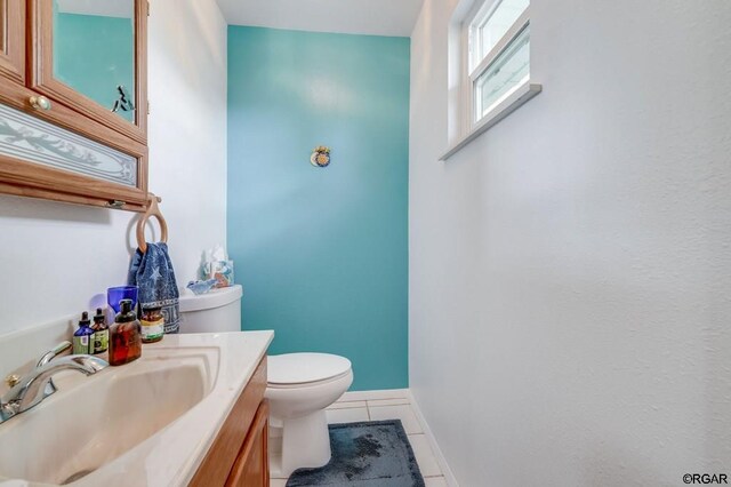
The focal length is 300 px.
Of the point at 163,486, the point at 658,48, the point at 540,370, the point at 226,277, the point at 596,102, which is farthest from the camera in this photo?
the point at 226,277

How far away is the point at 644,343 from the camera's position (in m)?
0.48

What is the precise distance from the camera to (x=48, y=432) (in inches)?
22.0

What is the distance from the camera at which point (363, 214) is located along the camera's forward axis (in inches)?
80.7

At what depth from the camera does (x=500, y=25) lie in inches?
45.9

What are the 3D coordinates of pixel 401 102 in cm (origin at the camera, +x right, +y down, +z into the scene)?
(25, -99, 207)

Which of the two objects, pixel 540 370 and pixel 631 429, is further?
pixel 540 370

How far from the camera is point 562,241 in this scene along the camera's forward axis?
659 mm

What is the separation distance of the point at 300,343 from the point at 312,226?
0.79 metres

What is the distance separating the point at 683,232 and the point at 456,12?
4.37ft

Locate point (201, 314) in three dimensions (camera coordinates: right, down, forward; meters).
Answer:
(-0.74, 0.32, 1.33)

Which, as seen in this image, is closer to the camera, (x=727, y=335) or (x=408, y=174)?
(x=727, y=335)

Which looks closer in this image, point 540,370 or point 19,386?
point 19,386

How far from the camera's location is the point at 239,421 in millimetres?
668

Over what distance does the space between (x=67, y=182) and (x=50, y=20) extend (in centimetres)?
34

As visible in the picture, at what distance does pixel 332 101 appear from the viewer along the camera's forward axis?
6.62 ft

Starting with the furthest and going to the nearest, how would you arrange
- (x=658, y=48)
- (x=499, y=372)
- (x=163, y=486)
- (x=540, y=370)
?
(x=499, y=372), (x=540, y=370), (x=658, y=48), (x=163, y=486)

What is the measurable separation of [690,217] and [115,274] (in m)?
1.40

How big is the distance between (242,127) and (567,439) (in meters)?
2.17

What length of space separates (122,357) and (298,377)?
0.74 m

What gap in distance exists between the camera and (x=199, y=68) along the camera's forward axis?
156 centimetres

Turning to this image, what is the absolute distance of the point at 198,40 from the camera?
1550 millimetres

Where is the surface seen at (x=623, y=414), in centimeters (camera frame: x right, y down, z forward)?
(45, 30, 51)
